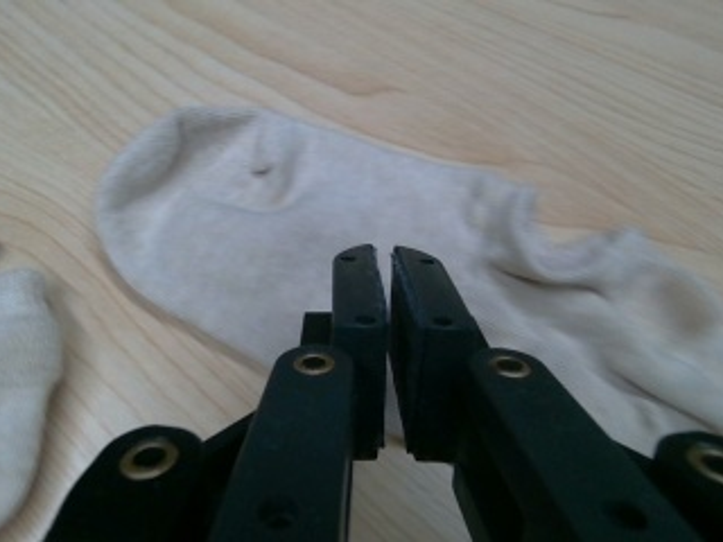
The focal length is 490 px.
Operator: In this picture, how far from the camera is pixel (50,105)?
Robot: 6.5 inches
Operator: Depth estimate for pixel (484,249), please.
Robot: 5.7 inches
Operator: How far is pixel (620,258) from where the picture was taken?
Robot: 5.8 inches
